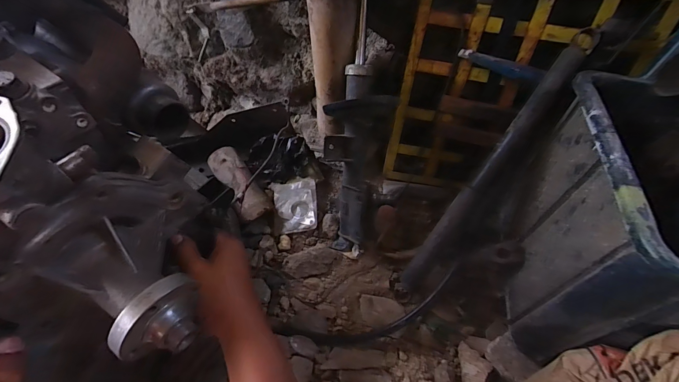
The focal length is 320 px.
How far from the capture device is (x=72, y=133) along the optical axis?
0.270 meters

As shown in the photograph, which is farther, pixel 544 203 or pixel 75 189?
pixel 544 203

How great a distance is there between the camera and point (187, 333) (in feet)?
0.816

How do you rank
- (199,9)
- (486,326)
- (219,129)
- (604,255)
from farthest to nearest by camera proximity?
1. (219,129)
2. (199,9)
3. (486,326)
4. (604,255)

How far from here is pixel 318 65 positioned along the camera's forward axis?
670 mm

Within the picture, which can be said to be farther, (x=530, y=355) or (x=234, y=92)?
(x=234, y=92)

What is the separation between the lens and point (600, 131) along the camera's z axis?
1.484 feet

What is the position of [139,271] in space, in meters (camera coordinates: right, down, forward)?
(-0.165, 0.066, 0.265)

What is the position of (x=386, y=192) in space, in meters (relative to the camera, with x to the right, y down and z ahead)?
(0.119, 0.003, 0.805)

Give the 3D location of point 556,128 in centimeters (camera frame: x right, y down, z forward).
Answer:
(40.5, -11.7, 59.8)

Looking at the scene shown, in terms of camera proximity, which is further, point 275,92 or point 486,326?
point 275,92

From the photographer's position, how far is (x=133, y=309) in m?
0.231

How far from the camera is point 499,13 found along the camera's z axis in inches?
24.83

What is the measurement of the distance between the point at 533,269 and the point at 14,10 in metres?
0.802

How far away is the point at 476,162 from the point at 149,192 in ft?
2.204

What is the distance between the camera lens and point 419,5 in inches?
24.71

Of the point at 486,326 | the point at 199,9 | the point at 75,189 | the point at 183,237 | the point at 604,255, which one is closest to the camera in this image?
the point at 75,189

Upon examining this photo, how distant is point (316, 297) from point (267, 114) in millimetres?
477

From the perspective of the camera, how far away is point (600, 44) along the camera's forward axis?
555mm

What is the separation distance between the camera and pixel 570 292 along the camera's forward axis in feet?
1.467

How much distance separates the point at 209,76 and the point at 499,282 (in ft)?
2.964

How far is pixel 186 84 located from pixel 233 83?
16.2cm

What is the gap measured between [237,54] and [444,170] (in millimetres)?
613
